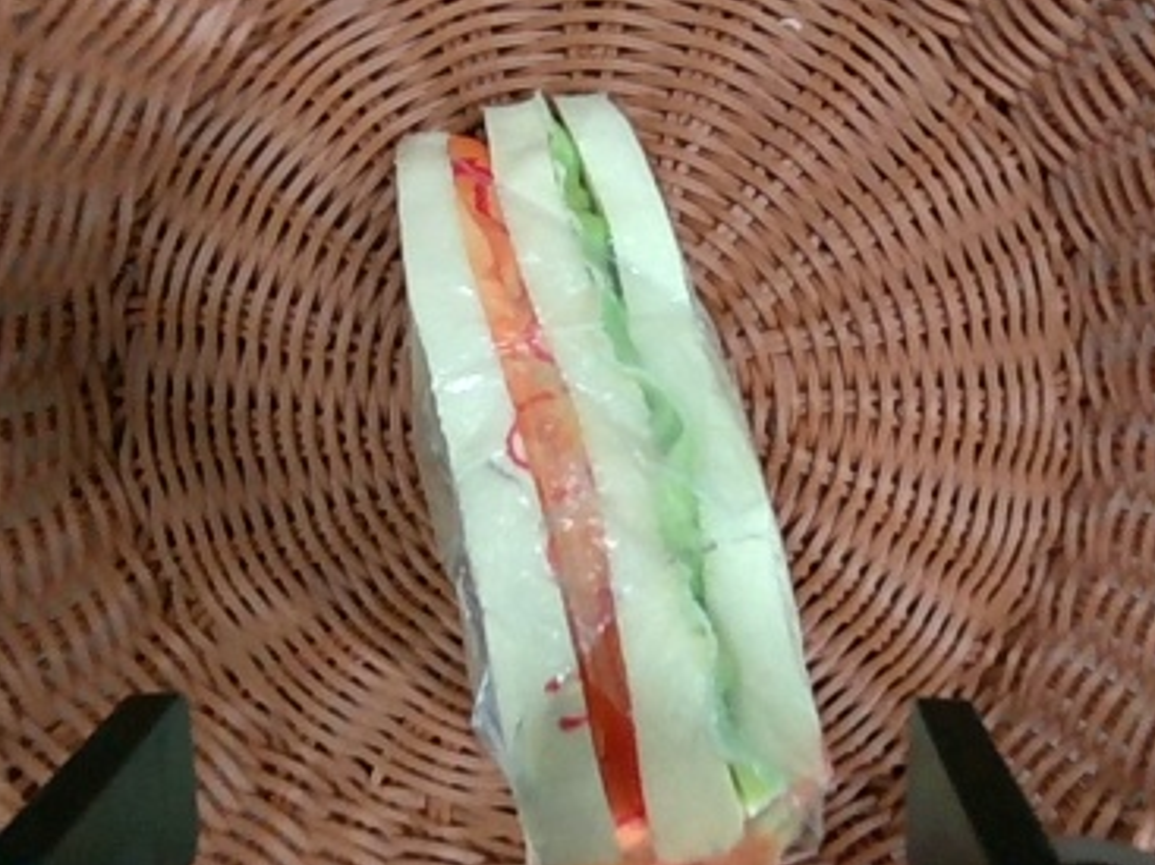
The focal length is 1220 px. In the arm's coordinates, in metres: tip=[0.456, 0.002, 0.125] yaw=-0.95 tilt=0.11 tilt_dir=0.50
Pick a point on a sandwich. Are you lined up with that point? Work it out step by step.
Sandwich: pixel (605, 517)
Going straight down, the gripper lands at: (564, 689)
Offset right in the picture ≈ 0.006 m
Offset up in the picture ≈ 0.022 m
Picture right, in the arm's axes = (cos(yaw), sin(yaw)) = (cos(-0.95), sin(-0.95)) = (0.582, -0.813)
Picture up, in the arm's axes = (-sin(yaw), cos(yaw)) = (0.813, 0.582)
Move = offset right × picture right + offset up × picture up = 0.006 × (0.582, -0.813) + 0.022 × (0.813, 0.582) = (0.021, 0.008) m
New position = tip + move = (0.456, 0.002) + (0.021, 0.008) = (0.477, 0.010) m
Distance to move = √(0.021² + 0.008²) = 0.022 m
Lined up (within 0.02 m)? 0.022 ≥ 0.02, so no
